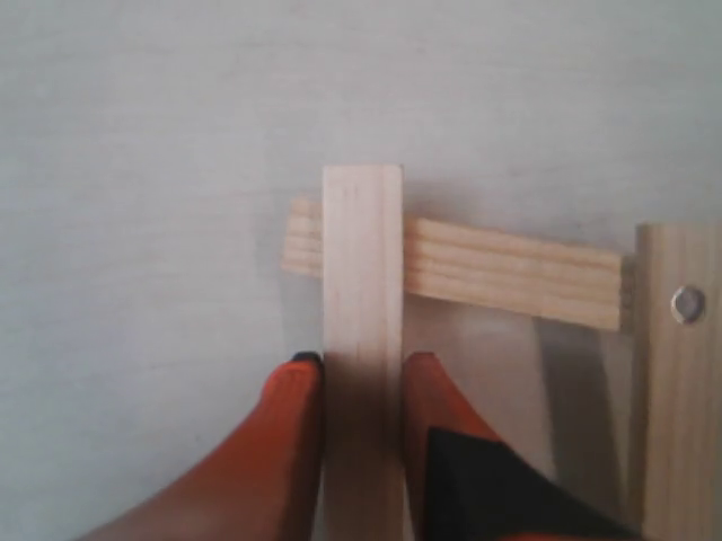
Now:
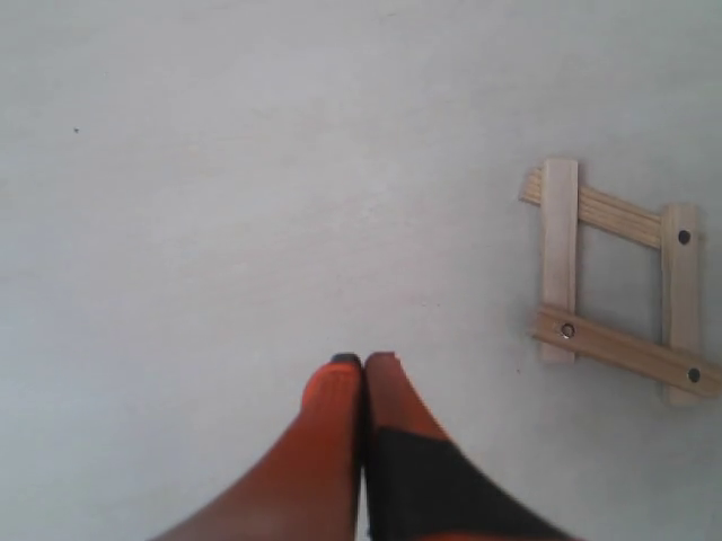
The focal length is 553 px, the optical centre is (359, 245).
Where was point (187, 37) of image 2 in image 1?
out of view
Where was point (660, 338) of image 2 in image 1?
out of view
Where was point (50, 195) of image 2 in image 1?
out of view
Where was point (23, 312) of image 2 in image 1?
out of view
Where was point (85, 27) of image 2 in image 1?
out of view
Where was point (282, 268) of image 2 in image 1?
out of view
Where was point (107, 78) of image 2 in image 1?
out of view
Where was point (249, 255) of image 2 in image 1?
out of view
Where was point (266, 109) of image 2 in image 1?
out of view
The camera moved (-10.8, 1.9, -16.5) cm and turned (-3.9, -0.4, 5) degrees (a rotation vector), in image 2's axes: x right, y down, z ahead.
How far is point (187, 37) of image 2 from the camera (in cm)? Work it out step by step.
Match in image 1: out of view, so can't triangulate
Depth ≈ 28.5 cm
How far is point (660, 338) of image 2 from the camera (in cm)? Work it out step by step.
Match in image 1: out of view, so can't triangulate
Depth ≈ 31.1 cm
